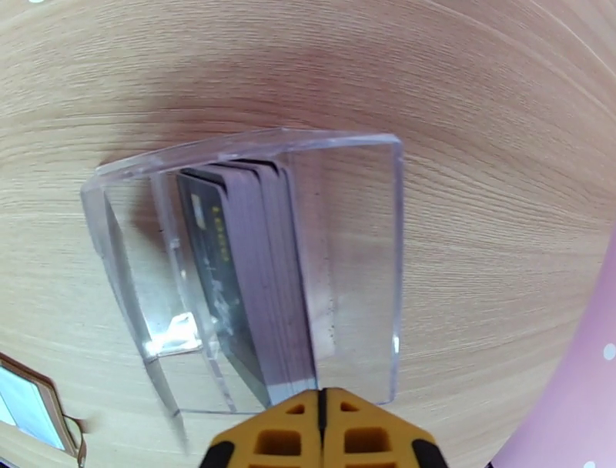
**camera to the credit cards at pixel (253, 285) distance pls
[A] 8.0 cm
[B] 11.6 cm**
[A] 8.0 cm

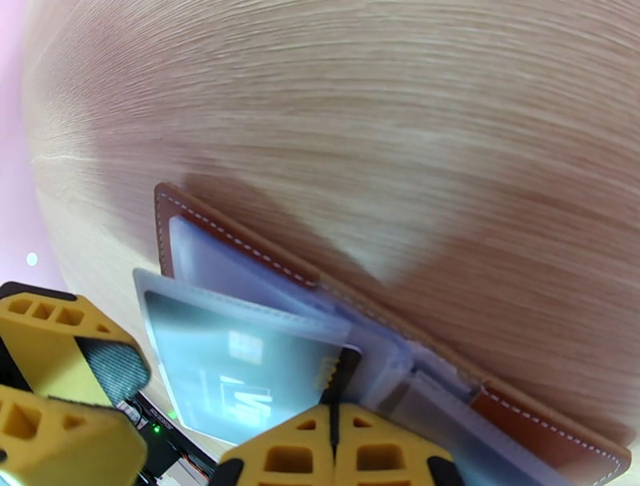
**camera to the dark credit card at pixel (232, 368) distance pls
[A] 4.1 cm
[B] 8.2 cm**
[B] 8.2 cm

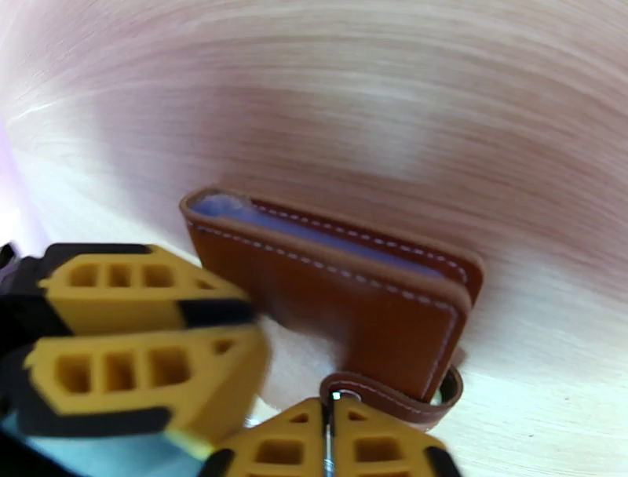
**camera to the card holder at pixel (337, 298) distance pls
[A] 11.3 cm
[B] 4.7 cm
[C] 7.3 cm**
[C] 7.3 cm

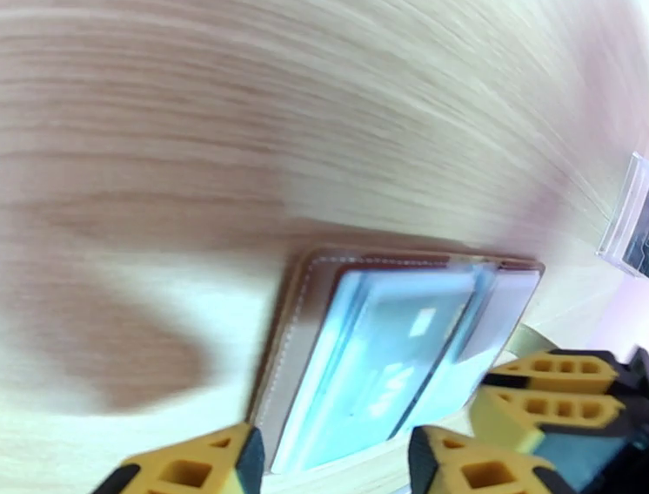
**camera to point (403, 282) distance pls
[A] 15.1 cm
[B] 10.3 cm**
[B] 10.3 cm

